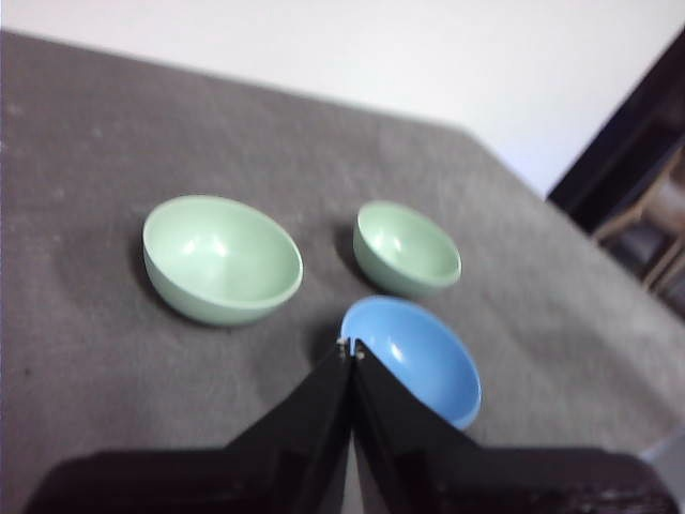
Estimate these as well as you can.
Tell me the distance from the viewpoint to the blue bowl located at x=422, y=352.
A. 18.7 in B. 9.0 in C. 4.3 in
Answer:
A.
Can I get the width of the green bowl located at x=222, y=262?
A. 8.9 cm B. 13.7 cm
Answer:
B.
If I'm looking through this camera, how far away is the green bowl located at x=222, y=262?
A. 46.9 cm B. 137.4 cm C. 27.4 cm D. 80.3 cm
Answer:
A.
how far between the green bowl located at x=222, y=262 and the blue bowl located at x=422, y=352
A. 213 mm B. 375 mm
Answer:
A.
